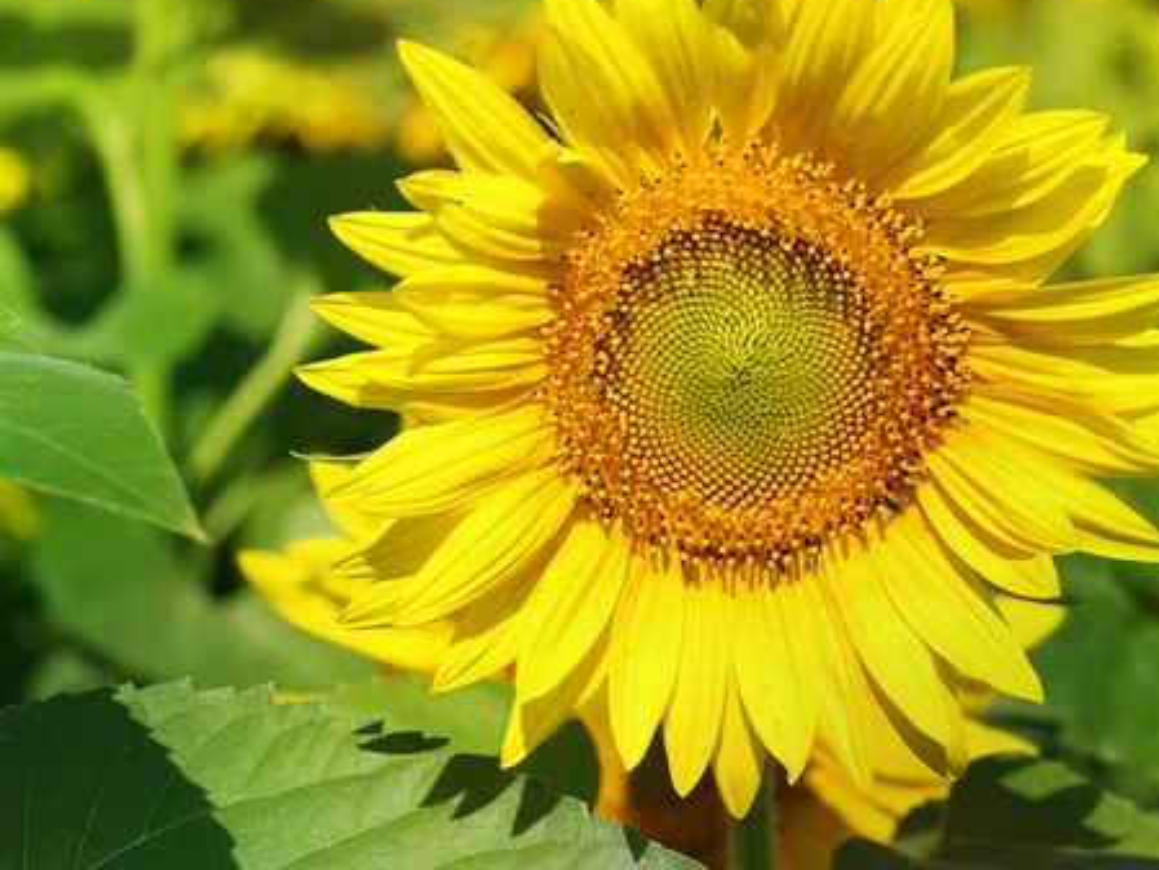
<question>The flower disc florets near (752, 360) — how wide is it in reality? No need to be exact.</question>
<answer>To grasp the flower disc florets near (752, 360), the gripper must open about 84 mm.</answer>
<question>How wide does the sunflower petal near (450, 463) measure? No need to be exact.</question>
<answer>The physical width of the sunflower petal near (450, 463) comes out to 18 mm.</answer>
